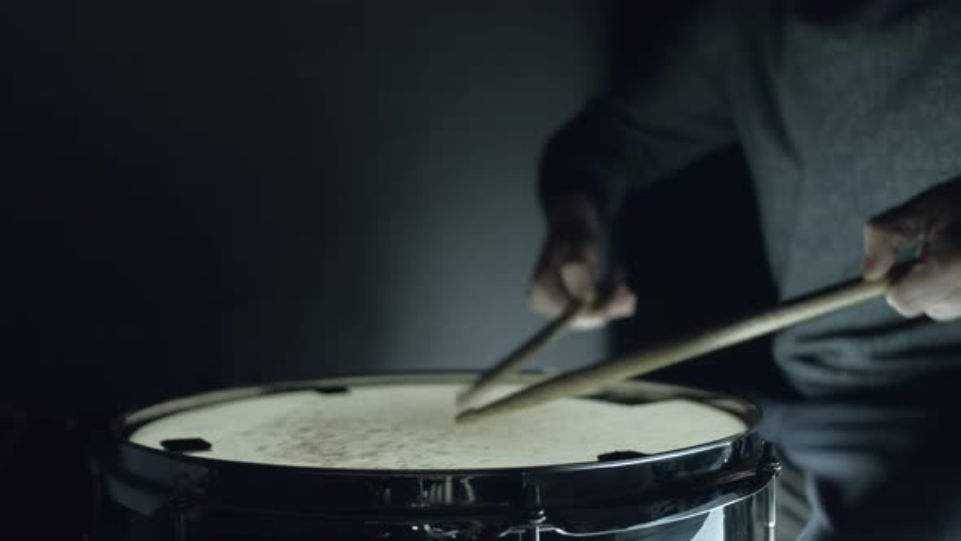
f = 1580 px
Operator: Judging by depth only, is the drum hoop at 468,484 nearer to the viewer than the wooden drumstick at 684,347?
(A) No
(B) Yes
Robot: (B) Yes
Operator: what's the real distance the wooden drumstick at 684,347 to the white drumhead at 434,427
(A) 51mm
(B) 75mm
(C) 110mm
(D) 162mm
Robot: (D) 162mm
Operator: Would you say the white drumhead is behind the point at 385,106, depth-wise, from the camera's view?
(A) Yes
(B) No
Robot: (B) No
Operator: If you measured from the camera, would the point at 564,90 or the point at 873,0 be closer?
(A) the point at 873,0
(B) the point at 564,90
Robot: (A) the point at 873,0
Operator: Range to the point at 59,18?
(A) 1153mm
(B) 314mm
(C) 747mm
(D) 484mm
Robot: (A) 1153mm
